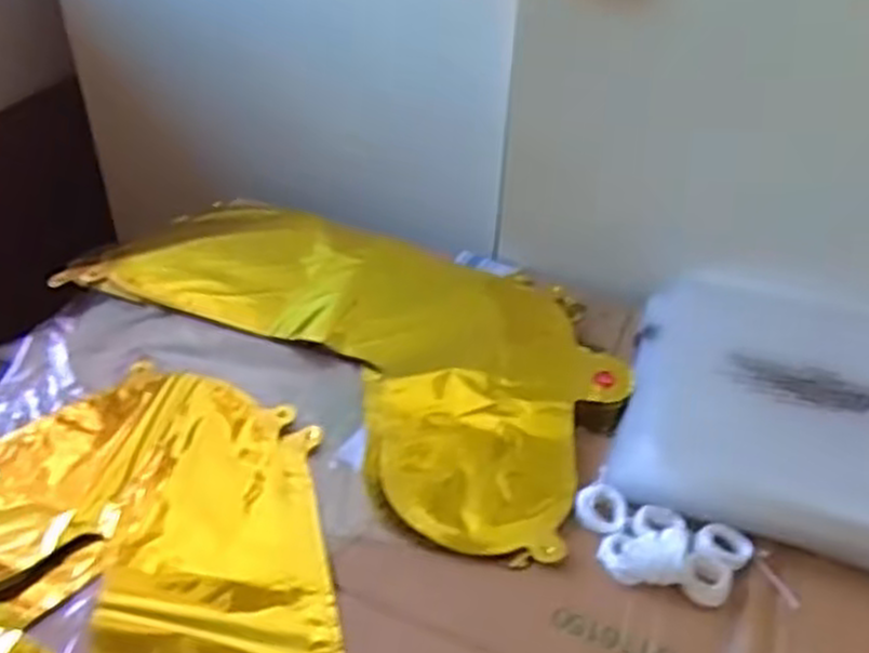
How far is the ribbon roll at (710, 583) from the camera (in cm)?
45.4
